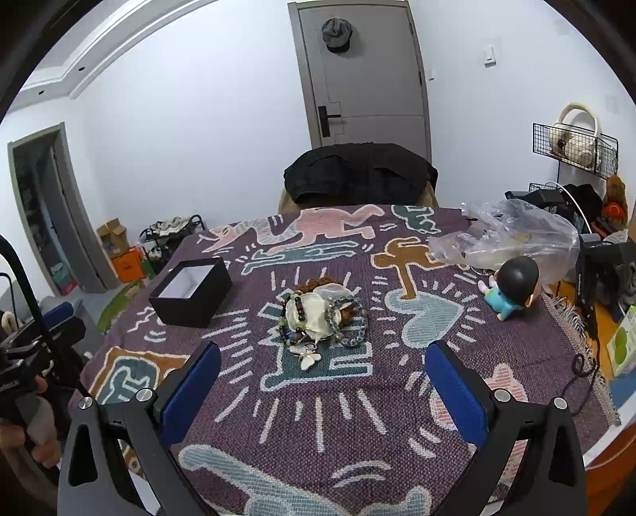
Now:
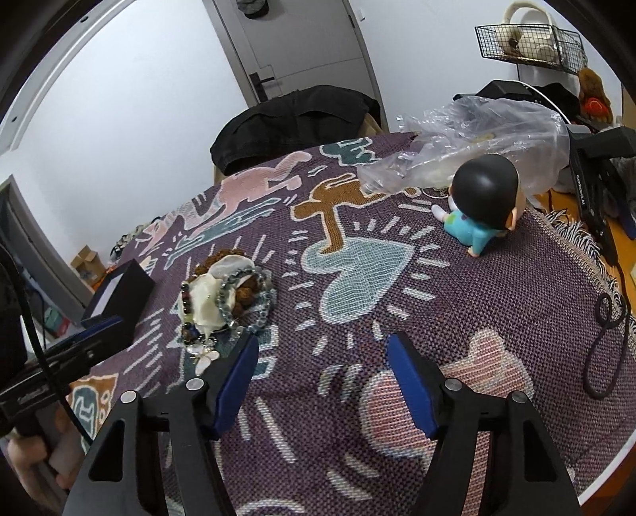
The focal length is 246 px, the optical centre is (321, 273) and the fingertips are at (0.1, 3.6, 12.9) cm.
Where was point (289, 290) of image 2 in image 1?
[377, 320]
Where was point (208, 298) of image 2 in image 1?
[321, 313]
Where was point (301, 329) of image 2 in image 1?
[390, 348]
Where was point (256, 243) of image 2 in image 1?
[343, 277]
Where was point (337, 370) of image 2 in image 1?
[420, 374]
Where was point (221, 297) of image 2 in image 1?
[331, 314]
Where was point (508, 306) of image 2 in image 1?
[518, 353]
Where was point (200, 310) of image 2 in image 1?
[316, 321]
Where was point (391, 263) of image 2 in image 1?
[449, 315]
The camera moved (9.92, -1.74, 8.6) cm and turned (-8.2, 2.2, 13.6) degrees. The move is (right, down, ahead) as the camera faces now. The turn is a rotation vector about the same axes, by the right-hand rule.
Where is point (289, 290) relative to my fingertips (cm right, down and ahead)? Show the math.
Match in image 1: (377, 320)
Lens distortion: small
With the camera's turn undone = (377, 320) rotated by (8.2, -2.2, -13.6) degrees = (372, 271)
Parallax in x = 372 - 289 = 83 px
Pixels from centre = 372 - 321 = 51 px
Depth = (focal length * move right - pixels from centre * move ahead) / parallax = (246 * 9.92 - 51 * 8.6) / 83 = (2440.32 - 438.6) / 83 = 2001.72 / 83 = 24.1 cm
Right of the camera = (x - centre x) * depth / focal length = (289 - 321) * 24.1 / 246 = -3.1 cm
Down from the camera = (y - centre y) * depth / focal length = (290 - 273) * 24.1 / 246 = 1.7 cm
Offset = (right, down, depth) - fingertips = (-3.1, 1.7, 24.1) - (0.1, 3.6, 12.9) = (-3.2, -1.9, 11.2) cm
Would the fingertips close on that exact spot? no
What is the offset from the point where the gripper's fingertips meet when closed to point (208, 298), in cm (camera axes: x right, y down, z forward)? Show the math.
Match in image 1: (321, 313)
Lens distortion: too large to triangulate
Estimated depth ~ 20.7 cm
Right of the camera ~ -10.4 cm
Down from the camera ~ 2.3 cm
Offset = (right, down, depth) - fingertips = (-10.4, 2.3, 20.7) - (0.1, 3.6, 12.9) = (-10.5, -1.3, 7.8) cm
Would the fingertips close on that exact spot? no
